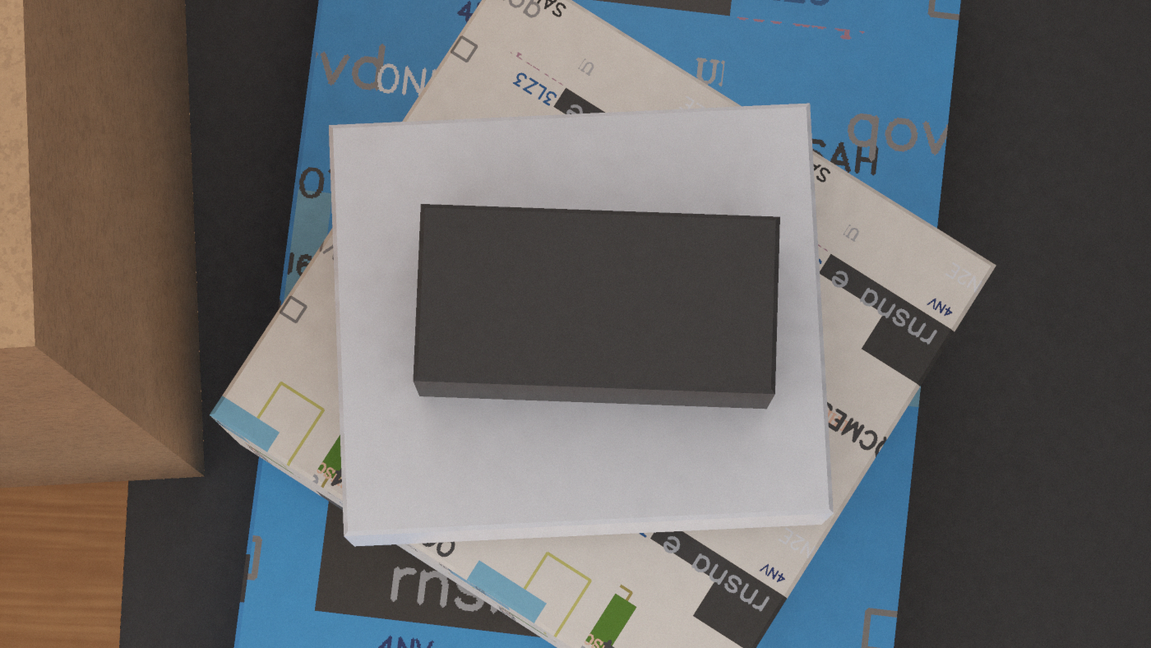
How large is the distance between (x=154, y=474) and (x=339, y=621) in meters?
0.052

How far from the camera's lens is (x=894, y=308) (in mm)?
609

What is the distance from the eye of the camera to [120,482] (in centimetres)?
68.7

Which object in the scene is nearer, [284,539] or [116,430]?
[116,430]

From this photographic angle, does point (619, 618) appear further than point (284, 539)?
No

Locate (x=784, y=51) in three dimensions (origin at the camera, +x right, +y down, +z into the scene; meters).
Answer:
(0.044, -0.057, 0.676)

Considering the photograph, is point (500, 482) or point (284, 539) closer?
point (500, 482)

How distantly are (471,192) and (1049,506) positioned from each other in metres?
0.171

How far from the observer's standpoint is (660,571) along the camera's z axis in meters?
0.602

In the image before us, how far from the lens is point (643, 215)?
1.824 feet

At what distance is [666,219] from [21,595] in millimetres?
200

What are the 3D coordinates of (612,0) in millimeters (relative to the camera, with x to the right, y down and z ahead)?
(8, -68, 678)

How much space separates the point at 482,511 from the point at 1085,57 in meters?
0.201

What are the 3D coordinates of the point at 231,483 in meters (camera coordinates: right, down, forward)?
(-0.074, 0.034, 0.687)

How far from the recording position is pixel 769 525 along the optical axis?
598 millimetres

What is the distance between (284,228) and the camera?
2.278 ft

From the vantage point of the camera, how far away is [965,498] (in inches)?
27.04

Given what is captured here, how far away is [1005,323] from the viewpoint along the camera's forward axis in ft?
2.270

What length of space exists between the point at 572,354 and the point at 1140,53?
203 millimetres

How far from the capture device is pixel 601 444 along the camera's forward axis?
57.6 cm

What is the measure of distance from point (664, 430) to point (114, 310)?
100 mm
